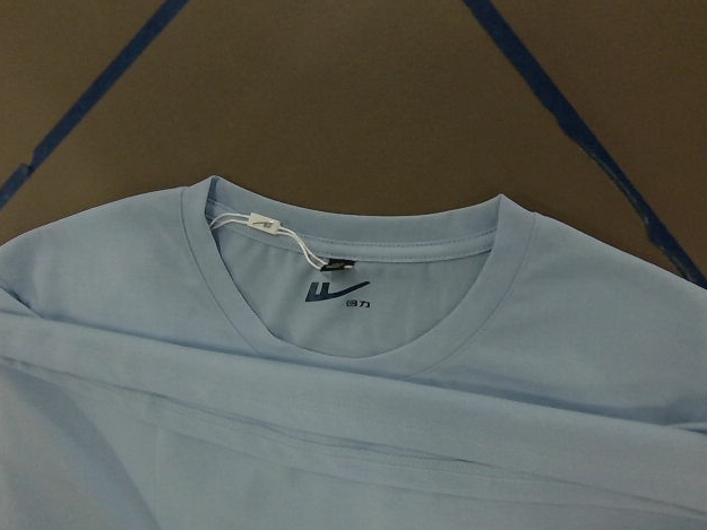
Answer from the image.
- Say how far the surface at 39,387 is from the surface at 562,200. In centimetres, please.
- About 35.2 cm apart.
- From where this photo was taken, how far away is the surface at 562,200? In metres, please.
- It's about 0.260 m away.
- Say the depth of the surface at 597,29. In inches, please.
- That's 9.6 in.
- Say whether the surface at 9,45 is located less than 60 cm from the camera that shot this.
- yes
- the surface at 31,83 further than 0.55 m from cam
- no
